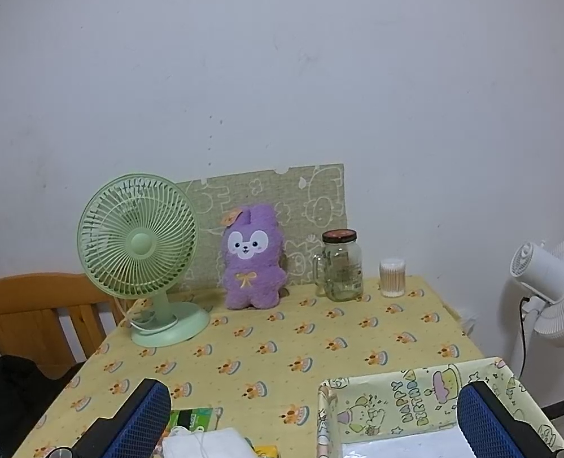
Depth reading at point (134,184)? (Unit: inches) Leave out the unit.
21.1
Let me know whether point (481,325) is farther from the camera than 65 inches. Return a boolean.
False
What's the distance from my viewpoint to point (129,330)? (Unit: inches) Leave out the unit.
27.7
Give me the range from the camera to point (550,217). (Unit: inches) Leave out the unit.
30.5
Give me the depth of point (448,27). (Unit: inches) Leave out the unit.
27.5
What depth does the camera see point (405,288) at? (Unit: inches) Leave out the unit.
29.2
